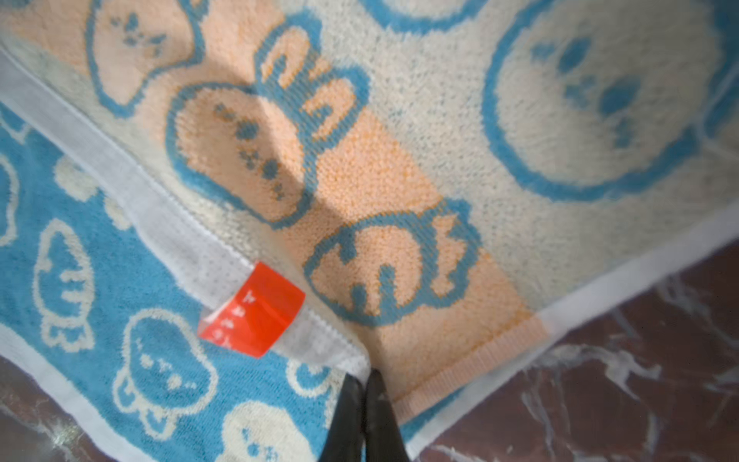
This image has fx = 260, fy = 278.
Does the spot at <502, 26> lie beyond 2.2 inches of the camera? Yes or no?

yes

What's the camera's distance to the red tag near <254, 310>? Give it in inches. Round it. Reply in plain English.

It's roughly 3 inches from the lens.

Report the depth value at the bunny towel near <399, 168>. Give it in inches. Round it. Reply in plain English.

Looks like 3 inches.

From the camera, how far is the spot at <183, 31>? Give it in inches. Round it. Reply in plain English.

Depth: 3 inches.

I'm wondering how far the spot at <502, 26> is from the red tag near <254, 310>. Give it in inches. Round it. Reply in plain English.

Straight line: 4 inches.

The spot at <557, 59> — depth? Give it in inches. Round it. Reply in plain English.

Around 3 inches.

Along the viewing direction, how far away is the spot at <196, 113>? Give it in inches. Round it. Reply in plain English.

About 3 inches.

Let me know the depth of the spot at <647, 199>. Give it in inches. Round it. Reply in plain English.

Roughly 3 inches from the viewpoint.

